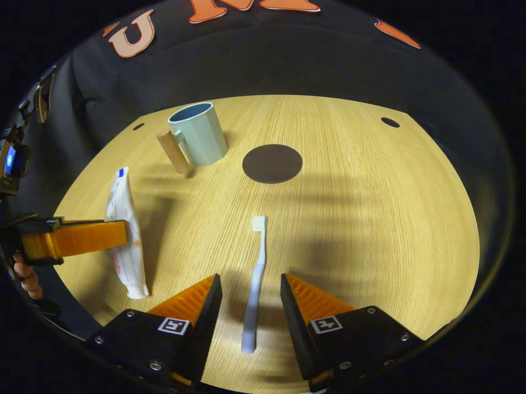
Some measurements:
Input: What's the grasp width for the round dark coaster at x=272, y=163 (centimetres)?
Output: The round dark coaster at x=272, y=163: about 8.8 centimetres.
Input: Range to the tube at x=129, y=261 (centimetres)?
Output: Around 14.6 centimetres.
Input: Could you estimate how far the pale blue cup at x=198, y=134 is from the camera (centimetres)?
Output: It's roughly 22.6 centimetres from the lens.
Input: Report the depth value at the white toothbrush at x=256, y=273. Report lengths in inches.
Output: 6.2 inches or so.
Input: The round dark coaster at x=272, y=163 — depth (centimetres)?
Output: The depth is 24.7 centimetres.
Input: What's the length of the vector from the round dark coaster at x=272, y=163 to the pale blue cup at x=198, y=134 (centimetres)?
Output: About 11.7 centimetres, straight-line.
